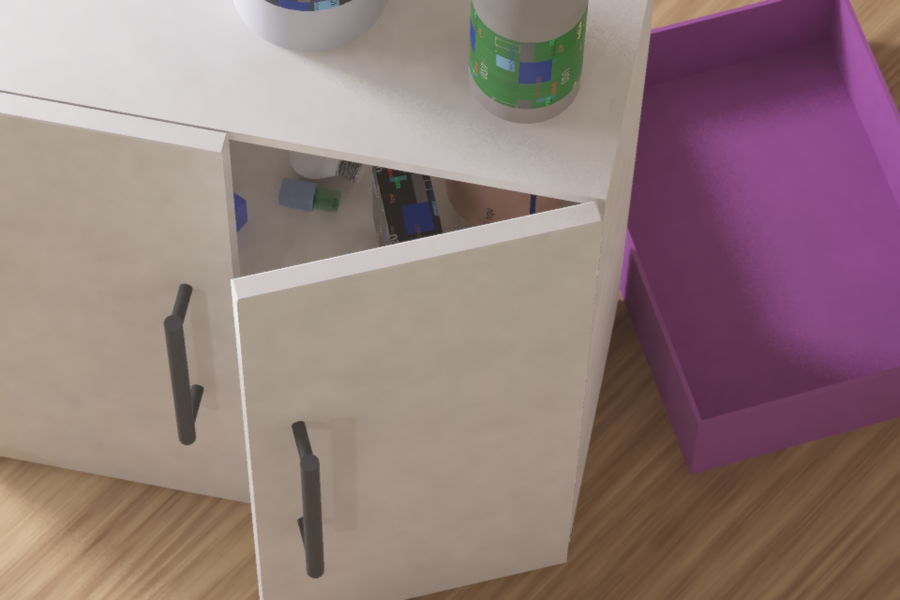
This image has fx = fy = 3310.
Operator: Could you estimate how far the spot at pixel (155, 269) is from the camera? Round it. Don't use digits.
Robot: one hundred ninety-two centimetres
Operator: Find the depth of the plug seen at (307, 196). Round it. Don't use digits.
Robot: two hundred two centimetres
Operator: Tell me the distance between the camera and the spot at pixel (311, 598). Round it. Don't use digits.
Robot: two hundred eleven centimetres
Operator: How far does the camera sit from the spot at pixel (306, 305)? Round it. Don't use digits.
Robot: one hundred seventy-seven centimetres
